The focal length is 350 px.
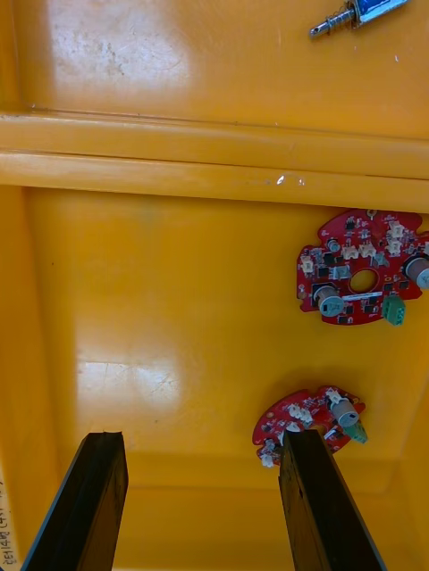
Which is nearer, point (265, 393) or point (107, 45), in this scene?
point (107, 45)

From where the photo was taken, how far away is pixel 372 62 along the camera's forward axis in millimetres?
198

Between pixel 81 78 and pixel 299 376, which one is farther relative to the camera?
pixel 299 376

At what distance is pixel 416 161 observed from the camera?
156 millimetres

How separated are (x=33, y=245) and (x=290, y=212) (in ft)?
0.561

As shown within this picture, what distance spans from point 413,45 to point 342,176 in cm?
10.8

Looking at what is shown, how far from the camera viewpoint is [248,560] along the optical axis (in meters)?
0.272

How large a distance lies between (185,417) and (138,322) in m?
0.094

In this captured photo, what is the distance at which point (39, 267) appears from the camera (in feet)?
0.785

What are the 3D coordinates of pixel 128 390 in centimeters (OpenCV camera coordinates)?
(-6.1, 9.0, 27.7)

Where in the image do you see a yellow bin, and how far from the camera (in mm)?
[162, 294], 247 mm

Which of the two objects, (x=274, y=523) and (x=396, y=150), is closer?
(x=396, y=150)

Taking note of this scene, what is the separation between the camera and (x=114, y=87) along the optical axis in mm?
202

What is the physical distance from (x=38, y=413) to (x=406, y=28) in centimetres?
34.5

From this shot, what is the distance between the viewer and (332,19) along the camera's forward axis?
18.5cm

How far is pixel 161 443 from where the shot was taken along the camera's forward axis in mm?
298

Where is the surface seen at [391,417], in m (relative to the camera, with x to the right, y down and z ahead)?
(0.155, 0.117, 0.290)

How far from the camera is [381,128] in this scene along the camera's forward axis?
0.690 ft
